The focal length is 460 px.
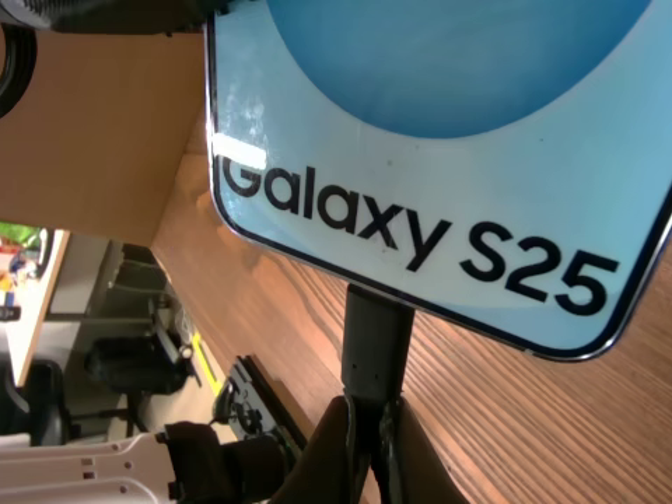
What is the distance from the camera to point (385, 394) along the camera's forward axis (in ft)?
0.28

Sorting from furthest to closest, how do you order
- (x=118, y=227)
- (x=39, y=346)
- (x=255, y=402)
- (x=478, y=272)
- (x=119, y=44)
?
(x=39, y=346)
(x=118, y=227)
(x=119, y=44)
(x=255, y=402)
(x=478, y=272)

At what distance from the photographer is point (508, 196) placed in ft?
0.18

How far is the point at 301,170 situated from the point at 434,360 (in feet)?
1.15

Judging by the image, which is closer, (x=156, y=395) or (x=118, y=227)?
(x=118, y=227)

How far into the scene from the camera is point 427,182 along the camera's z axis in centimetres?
6.0

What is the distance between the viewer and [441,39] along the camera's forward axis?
53 millimetres

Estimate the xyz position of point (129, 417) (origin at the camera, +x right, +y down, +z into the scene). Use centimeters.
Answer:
(-116.5, 94.1, 266.0)

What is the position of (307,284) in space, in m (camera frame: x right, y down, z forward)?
(-0.032, 0.038, 0.533)

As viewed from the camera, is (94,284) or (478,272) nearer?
(478,272)

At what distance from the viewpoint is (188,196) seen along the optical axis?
800 mm

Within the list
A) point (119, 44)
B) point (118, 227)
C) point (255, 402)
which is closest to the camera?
point (255, 402)

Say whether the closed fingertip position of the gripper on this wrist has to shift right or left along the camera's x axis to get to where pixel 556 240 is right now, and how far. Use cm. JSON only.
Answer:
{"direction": "right", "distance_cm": 2.0}

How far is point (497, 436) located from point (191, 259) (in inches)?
22.31

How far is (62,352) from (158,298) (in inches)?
20.45

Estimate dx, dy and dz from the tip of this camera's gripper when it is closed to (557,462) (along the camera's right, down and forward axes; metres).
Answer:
(0.149, 0.113, 0.211)

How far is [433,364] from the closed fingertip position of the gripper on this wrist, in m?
0.31

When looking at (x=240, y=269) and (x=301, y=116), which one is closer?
(x=301, y=116)

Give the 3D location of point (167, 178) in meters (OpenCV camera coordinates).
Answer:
(-0.302, -0.133, 0.842)

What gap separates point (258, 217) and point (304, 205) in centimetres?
1.1

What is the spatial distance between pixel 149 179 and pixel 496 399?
0.70 m

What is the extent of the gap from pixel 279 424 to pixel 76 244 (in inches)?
83.70

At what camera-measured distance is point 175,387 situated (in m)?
2.35

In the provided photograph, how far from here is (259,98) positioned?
7.0cm

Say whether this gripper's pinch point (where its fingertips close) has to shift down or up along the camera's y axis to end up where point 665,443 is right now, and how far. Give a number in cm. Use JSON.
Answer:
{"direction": "down", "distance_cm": 8.2}

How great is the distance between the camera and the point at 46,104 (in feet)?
2.27

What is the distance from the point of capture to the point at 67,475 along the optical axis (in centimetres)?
33.0
